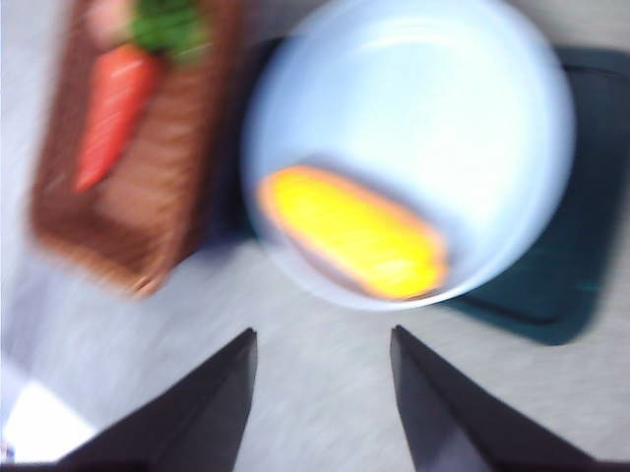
Which of the point at column 68, row 188 and the point at column 171, row 215 is the camera farther from?
The point at column 68, row 188
Camera distance of the point at column 291, row 128?
Approximately 336 mm
How much distance lies between the point at column 15, row 419 and the point at column 68, row 188, point to point?
Approximately 289 mm
distance from camera to the point at column 587, row 176?
Approximately 244 mm
I want to know how far the point at column 15, row 419 is from the camera.
Approximately 504 mm
